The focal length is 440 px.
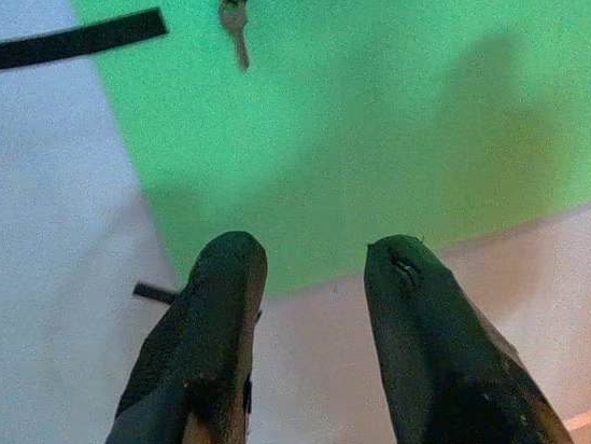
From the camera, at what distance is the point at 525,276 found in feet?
1.668

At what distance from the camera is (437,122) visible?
0.361m

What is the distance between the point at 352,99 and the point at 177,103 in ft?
0.419

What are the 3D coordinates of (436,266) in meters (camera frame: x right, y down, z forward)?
(0.025, 0.008, 0.079)

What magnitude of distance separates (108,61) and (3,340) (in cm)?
25.6

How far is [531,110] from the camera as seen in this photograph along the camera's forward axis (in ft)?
1.253

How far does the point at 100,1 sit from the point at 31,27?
0.043 m

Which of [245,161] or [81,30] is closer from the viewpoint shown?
[81,30]

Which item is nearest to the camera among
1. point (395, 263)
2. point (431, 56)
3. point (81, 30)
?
point (395, 263)

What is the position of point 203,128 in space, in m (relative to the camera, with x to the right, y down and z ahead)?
(-0.065, -0.066, 0.311)

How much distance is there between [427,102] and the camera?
0.350 meters

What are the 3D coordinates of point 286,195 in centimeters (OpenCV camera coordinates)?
(-0.7, -2.1, 36.0)

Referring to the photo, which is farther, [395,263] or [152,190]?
[152,190]

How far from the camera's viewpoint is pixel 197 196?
0.339m

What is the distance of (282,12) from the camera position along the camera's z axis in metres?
0.283

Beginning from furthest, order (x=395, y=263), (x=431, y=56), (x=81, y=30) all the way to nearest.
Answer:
(x=431, y=56) > (x=81, y=30) > (x=395, y=263)

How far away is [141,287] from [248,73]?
19.9cm

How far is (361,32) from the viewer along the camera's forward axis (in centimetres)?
30.4

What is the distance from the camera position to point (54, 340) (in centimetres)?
37.7

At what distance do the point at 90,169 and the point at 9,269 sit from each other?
109 millimetres

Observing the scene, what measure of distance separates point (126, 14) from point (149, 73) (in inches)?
1.44

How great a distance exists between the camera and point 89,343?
0.389 metres
